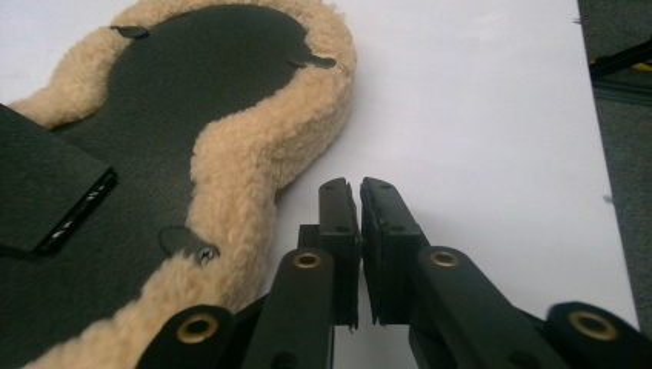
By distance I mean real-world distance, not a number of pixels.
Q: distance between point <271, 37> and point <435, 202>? around 0.108 m
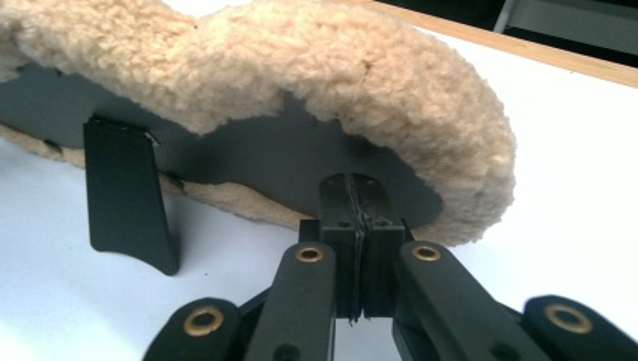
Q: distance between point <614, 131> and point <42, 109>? around 0.385 m
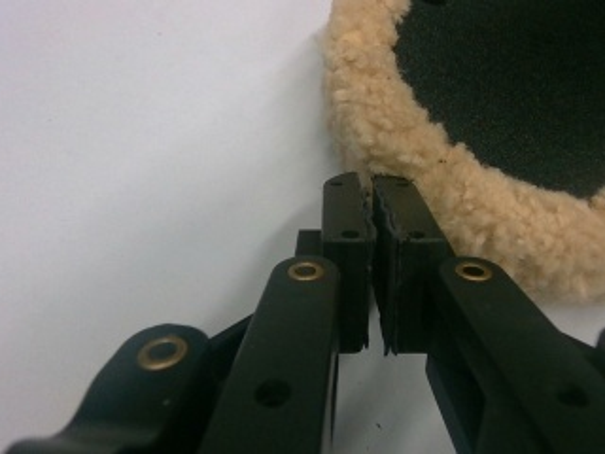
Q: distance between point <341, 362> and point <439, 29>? around 0.095 m
